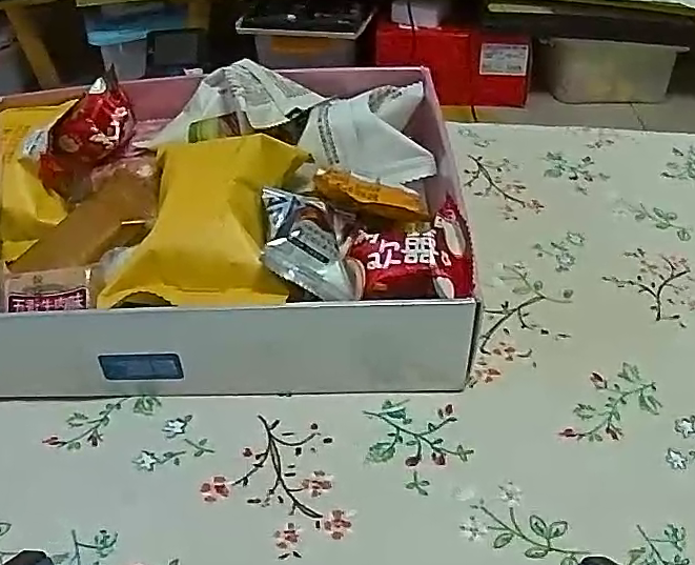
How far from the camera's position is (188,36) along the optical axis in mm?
1018

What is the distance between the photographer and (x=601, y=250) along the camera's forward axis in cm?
37.6

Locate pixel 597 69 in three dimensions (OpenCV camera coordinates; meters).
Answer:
(0.381, -0.331, 1.127)

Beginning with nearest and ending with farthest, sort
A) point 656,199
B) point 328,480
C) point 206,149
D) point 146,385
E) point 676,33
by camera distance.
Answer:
1. point 328,480
2. point 146,385
3. point 206,149
4. point 656,199
5. point 676,33

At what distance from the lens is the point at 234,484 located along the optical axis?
0.268 m

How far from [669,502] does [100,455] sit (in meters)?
0.214

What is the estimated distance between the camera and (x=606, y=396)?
0.303m

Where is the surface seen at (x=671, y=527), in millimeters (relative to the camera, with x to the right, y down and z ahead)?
(117, 85, 254)

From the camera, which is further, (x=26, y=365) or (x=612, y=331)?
(x=612, y=331)

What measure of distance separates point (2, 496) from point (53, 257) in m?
0.109

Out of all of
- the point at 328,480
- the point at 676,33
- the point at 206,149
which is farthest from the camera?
the point at 676,33

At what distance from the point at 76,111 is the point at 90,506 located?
0.191 m

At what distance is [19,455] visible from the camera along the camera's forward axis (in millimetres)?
281

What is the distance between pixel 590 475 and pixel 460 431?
2.05 inches

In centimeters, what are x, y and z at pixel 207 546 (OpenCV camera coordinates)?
(-4.7, 8.8, 24.8)

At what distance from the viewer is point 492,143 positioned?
0.449 meters

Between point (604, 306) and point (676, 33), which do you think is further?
point (676, 33)

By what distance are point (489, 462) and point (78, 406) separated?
0.163 m

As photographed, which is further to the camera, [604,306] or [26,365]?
[604,306]

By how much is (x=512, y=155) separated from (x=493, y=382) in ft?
0.588

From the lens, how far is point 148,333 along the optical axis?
277 millimetres

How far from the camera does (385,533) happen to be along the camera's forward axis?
25.4 cm

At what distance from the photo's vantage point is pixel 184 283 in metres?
0.288
